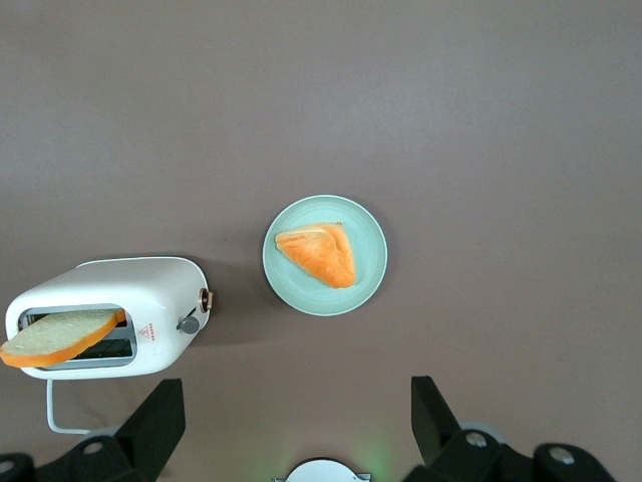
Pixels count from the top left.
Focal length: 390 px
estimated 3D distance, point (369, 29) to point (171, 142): 35.2cm
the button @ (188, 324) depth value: 51.1cm
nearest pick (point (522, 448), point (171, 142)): point (171, 142)
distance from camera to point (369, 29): 57.9cm
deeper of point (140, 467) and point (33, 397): point (33, 397)
